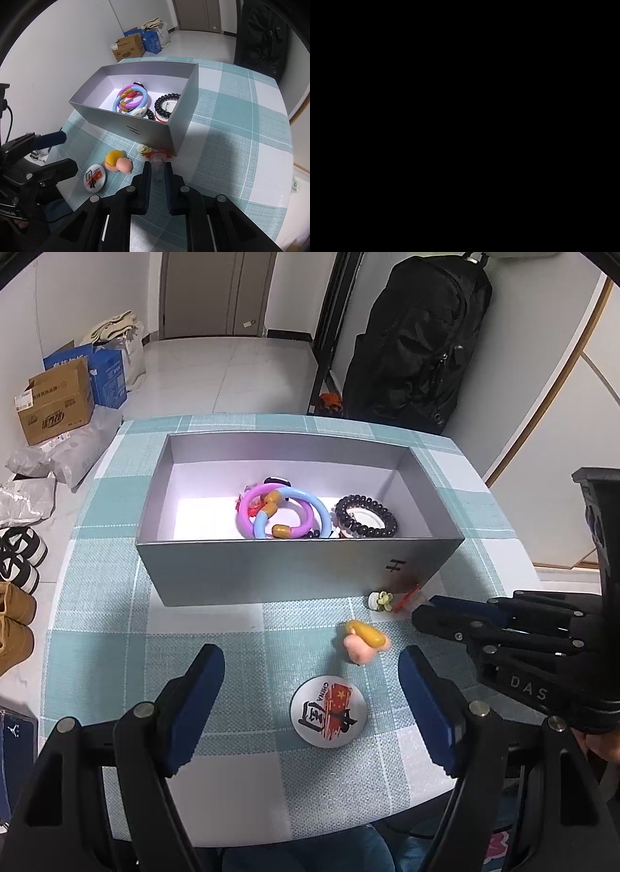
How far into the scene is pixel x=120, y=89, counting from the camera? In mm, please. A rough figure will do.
227 millimeters
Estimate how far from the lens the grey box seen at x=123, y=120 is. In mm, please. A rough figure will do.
108 millimeters
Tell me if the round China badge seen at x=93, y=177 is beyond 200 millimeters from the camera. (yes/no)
no
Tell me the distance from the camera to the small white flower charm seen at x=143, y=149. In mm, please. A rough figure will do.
140 millimeters
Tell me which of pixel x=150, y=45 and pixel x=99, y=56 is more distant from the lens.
pixel x=150, y=45
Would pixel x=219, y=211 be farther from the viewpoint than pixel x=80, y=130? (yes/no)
no
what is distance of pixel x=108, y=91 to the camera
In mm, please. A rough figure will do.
225 millimeters
